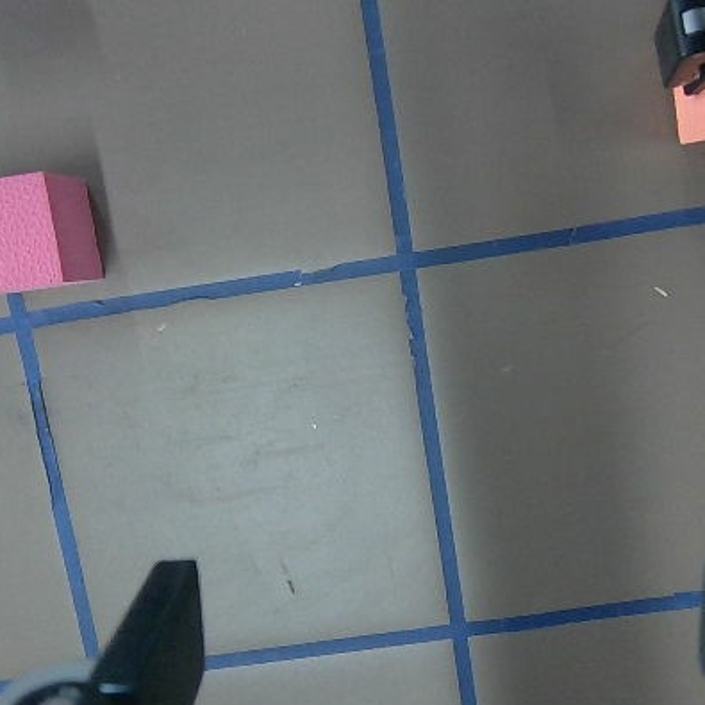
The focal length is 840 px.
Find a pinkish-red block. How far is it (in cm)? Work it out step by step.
Location: (22, 229)
Endpoints: (10, 178), (29, 290)
Span in pixels = sqrt((29 - 10)^2 + (290 - 178)^2) = 114 px
Physical span ≈ 6.0 cm
Distance = focal length * physical span / span in pixels = 840 * 6.0 / 114 = 44.2 cm
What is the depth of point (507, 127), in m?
0.49
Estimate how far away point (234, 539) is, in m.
0.54
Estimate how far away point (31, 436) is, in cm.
52.8
